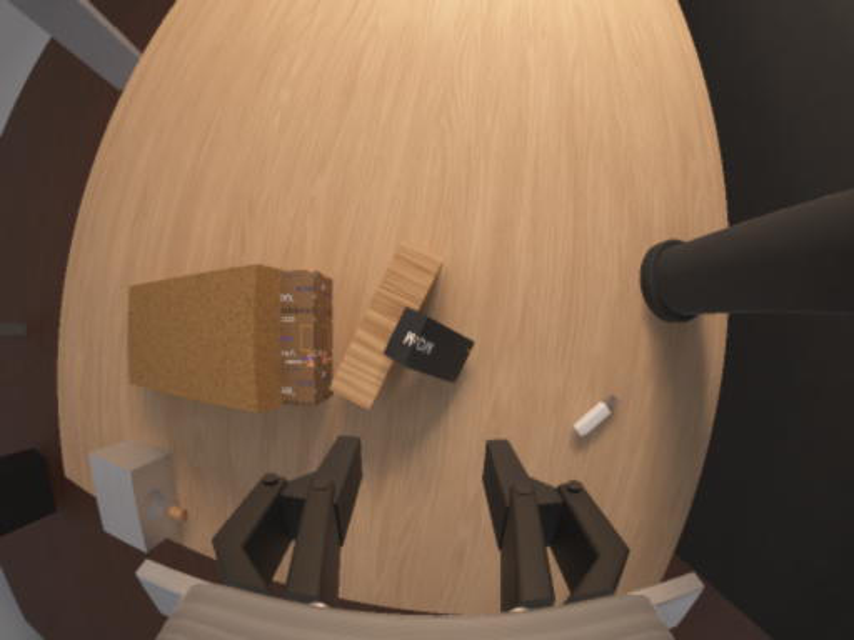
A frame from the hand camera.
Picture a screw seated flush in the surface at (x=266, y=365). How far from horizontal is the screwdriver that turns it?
17°
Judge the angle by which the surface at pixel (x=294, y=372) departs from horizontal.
0°
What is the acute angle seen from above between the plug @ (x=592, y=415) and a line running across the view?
37°
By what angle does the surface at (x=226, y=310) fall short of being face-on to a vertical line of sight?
17°
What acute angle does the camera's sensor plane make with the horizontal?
2°
